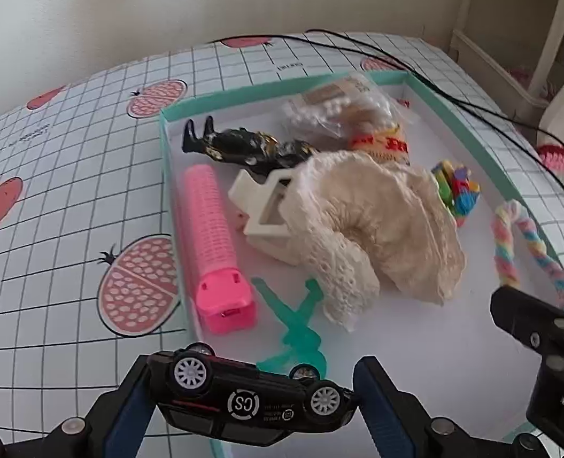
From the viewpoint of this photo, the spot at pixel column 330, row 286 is 13.5 centimetres away.
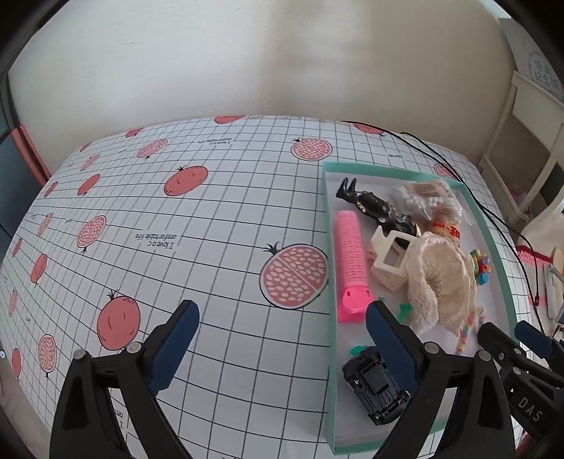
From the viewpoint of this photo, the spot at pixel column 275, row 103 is 43.4 centimetres away.
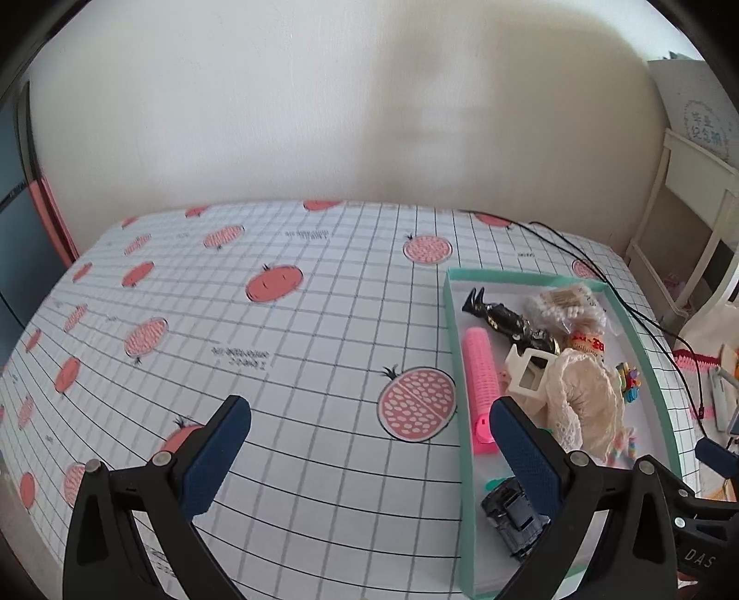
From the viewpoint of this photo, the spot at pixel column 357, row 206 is 44.6 centimetres away.
